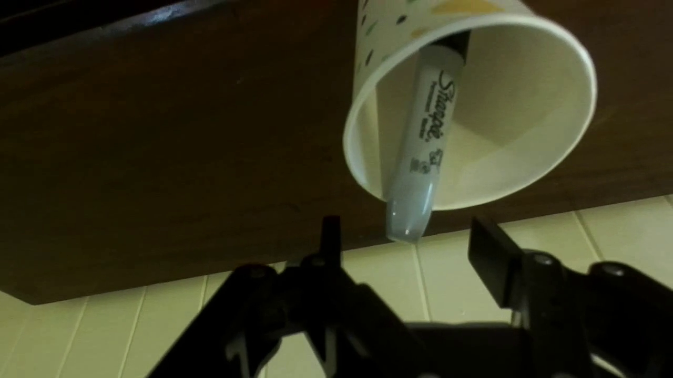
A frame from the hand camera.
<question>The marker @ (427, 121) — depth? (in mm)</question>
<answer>162</answer>
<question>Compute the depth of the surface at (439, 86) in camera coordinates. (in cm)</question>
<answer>16.0</answer>
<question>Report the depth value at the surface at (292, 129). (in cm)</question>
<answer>28.0</answer>
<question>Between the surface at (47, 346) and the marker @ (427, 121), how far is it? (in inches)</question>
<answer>20.7</answer>
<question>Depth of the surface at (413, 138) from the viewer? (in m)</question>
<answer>0.163</answer>
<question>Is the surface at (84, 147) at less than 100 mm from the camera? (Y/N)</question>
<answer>N</answer>
